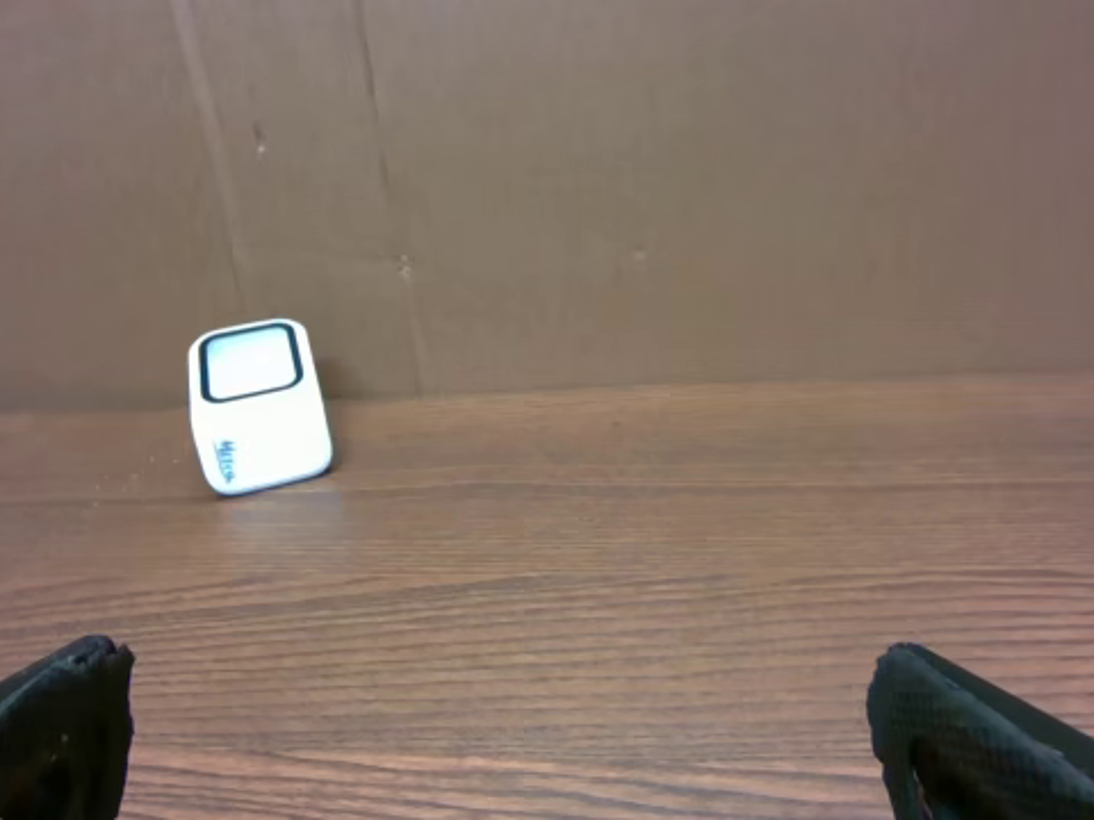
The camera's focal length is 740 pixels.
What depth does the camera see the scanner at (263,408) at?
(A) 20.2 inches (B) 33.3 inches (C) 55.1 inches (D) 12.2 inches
(A) 20.2 inches
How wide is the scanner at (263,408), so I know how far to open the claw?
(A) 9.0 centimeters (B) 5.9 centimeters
(A) 9.0 centimeters
